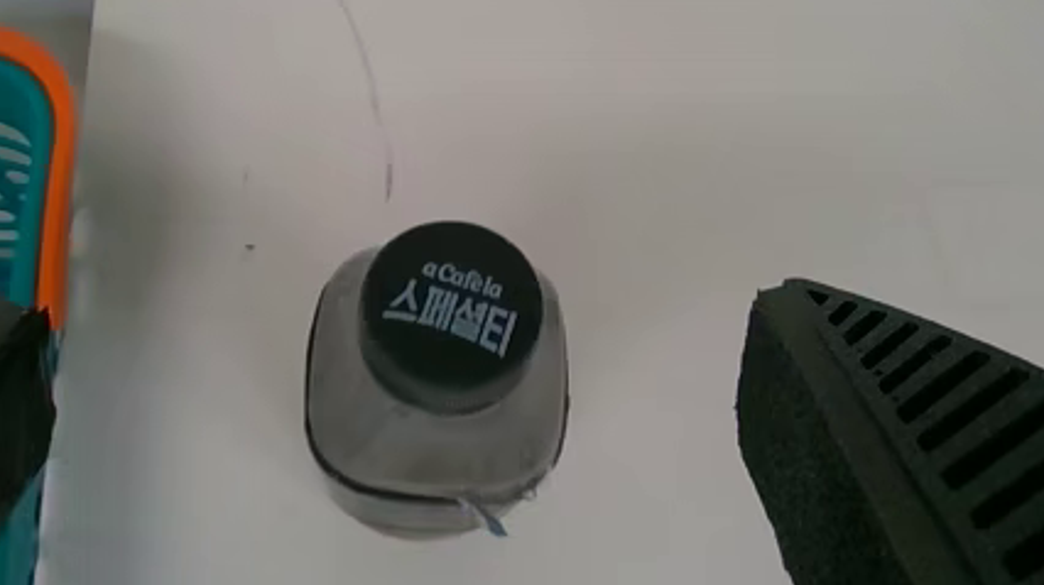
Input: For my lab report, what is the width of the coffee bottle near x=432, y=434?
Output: 63 millimeters
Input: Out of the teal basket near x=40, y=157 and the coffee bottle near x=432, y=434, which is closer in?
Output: the coffee bottle
